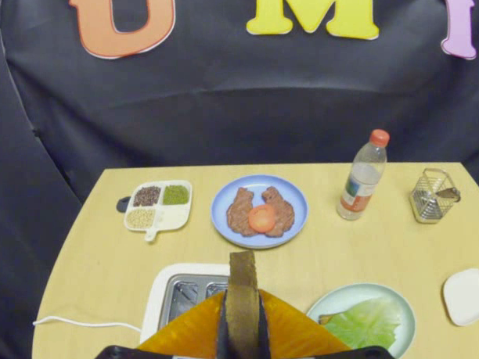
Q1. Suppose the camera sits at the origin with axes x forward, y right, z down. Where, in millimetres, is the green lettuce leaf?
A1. (307, 184, 259)

